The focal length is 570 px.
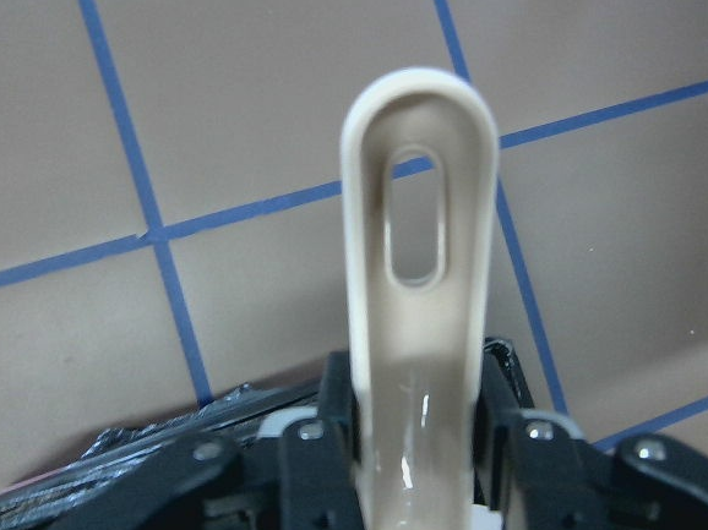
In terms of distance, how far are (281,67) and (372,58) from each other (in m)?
0.07

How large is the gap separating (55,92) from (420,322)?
348 millimetres

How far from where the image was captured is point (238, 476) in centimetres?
10.4

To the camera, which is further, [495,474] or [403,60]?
[403,60]

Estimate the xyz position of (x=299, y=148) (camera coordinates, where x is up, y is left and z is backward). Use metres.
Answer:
(0.082, 0.038, -0.402)

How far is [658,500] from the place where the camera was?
98 millimetres

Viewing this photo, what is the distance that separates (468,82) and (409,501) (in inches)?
13.02

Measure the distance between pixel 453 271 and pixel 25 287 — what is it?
1.118 ft

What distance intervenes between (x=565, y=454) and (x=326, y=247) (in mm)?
310

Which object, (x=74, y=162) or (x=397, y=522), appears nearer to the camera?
(x=397, y=522)

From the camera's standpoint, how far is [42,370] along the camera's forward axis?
0.38 metres

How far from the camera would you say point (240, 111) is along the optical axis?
40.0 centimetres

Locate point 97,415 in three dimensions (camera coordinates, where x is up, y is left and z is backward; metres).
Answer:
(-0.100, 0.169, -0.384)

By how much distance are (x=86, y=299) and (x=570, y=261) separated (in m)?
0.34

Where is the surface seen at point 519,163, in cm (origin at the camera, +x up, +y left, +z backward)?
(7.5, -12.3, -41.9)

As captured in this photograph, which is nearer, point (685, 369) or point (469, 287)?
point (469, 287)

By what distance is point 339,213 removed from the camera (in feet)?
1.33

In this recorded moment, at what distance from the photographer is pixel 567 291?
42.2 centimetres

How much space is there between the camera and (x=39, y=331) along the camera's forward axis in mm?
382

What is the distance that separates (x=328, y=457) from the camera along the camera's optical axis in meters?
0.10

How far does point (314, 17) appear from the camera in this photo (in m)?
0.41

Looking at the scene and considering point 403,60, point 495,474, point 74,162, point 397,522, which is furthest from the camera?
point 403,60

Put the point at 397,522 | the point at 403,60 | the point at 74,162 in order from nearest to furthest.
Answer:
the point at 397,522
the point at 74,162
the point at 403,60
